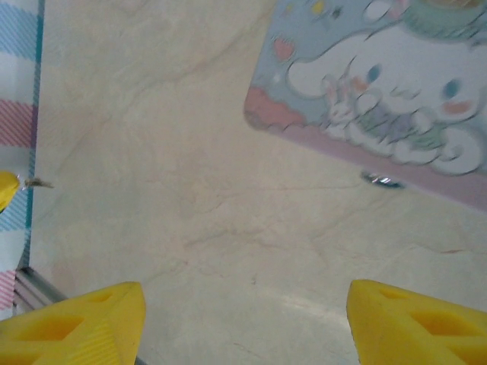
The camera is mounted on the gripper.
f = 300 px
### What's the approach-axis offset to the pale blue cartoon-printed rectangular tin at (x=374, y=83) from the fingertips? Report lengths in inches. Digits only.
3.5

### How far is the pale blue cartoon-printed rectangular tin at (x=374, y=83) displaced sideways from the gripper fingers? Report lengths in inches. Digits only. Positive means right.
+2.6

